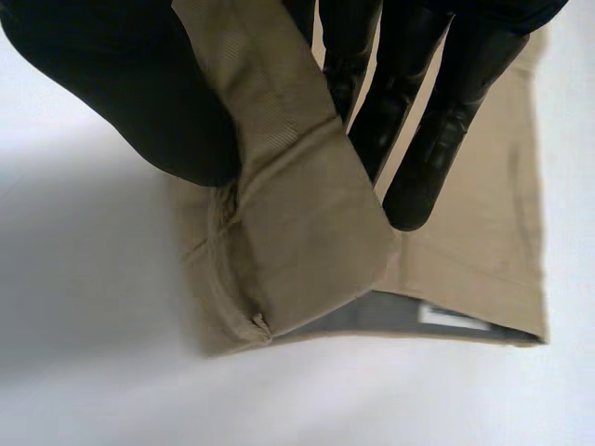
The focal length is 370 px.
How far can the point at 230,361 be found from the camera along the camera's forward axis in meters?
0.253

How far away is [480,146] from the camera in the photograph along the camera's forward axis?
394 millimetres

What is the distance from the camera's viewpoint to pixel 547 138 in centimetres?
45.4

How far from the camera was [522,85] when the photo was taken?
45.1 cm

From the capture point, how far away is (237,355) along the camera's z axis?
0.255 meters

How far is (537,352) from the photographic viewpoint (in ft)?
1.238

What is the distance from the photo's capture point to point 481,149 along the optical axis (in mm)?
394

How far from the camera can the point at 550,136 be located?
18.11 inches

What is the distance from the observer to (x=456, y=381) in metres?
0.328
